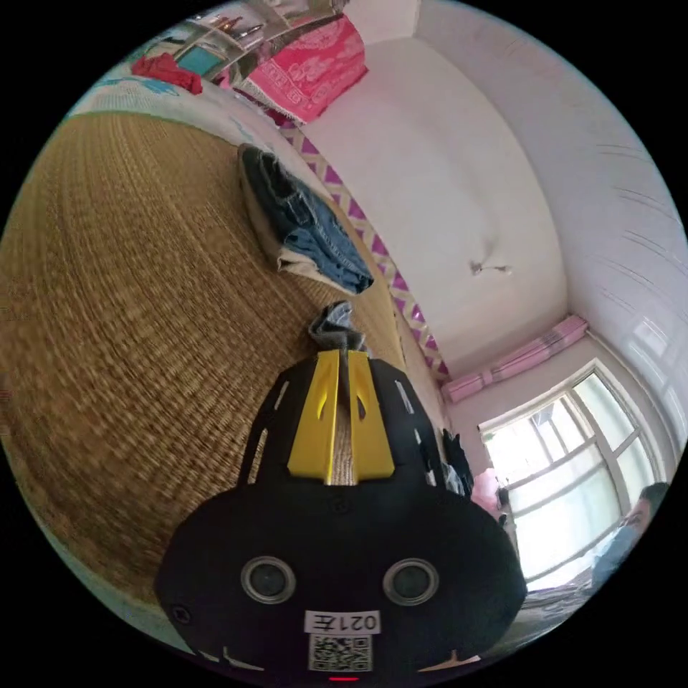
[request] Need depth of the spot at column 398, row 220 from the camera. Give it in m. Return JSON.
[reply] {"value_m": 2.57}
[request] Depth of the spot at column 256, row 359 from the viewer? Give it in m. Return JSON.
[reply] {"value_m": 0.29}
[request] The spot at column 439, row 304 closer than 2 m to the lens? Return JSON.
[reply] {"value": false}
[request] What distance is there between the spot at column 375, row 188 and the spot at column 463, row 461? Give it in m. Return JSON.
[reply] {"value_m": 3.47}
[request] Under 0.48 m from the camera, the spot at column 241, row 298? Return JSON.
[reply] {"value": true}
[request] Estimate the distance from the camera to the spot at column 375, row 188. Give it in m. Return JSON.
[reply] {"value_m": 2.34}
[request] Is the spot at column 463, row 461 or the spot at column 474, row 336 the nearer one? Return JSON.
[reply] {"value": "spot at column 463, row 461"}
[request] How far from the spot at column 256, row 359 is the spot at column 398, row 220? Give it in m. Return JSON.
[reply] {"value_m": 3.14}
